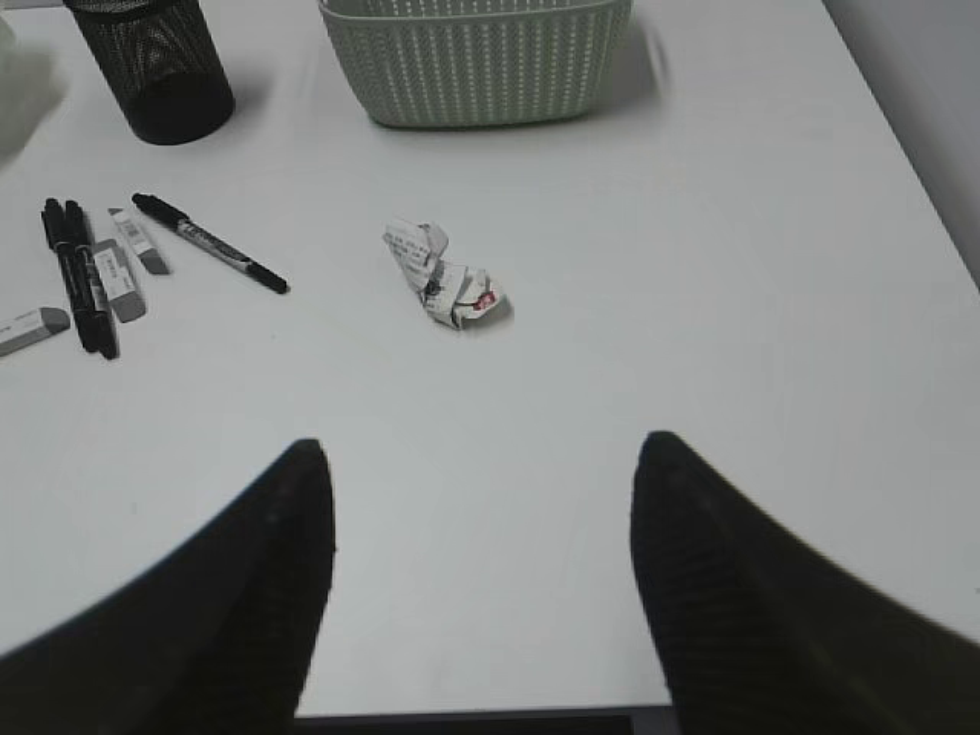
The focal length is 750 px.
[INFO] the sage basket at x=476, y=63 fingertip range: 0.40 m
[INFO] the waste paper at x=446, y=276 along-axis distance ahead of gripper: 0.30 m
[INFO] the waste paper at x=446, y=276 left or right of hand: Left
